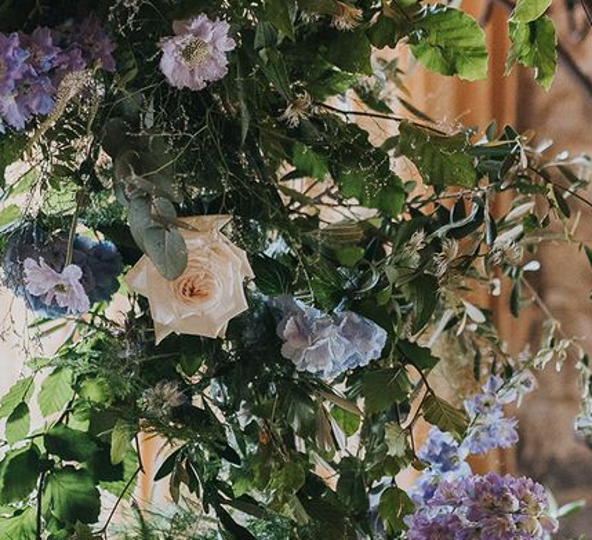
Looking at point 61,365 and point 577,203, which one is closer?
point 61,365

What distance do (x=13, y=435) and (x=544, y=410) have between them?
8.72ft

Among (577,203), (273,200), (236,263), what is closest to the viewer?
(236,263)

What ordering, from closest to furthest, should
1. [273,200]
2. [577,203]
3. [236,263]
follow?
[236,263]
[273,200]
[577,203]

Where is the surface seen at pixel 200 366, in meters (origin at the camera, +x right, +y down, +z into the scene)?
(-0.07, 0.07, 0.90)

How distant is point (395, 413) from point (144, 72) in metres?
0.31

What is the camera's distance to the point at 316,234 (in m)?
0.84

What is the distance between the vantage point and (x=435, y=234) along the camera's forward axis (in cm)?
83

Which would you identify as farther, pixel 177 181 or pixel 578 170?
pixel 578 170

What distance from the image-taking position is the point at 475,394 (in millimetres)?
1017

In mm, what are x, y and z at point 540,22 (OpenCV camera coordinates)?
(164, -165, 809)

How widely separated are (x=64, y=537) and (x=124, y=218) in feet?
0.77

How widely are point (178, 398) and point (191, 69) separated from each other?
0.22 metres

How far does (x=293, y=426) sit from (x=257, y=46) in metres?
0.26

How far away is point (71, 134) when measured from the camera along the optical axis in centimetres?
81

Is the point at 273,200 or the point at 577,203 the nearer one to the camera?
the point at 273,200

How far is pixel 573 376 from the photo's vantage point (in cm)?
329

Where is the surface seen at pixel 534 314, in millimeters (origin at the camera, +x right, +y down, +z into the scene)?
(666, 124, 3315)

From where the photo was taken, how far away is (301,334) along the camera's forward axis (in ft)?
2.57

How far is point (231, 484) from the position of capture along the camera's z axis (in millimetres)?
892

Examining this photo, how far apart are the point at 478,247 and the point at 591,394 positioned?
245 millimetres

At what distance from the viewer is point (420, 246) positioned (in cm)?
83

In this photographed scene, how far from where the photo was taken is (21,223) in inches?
32.1
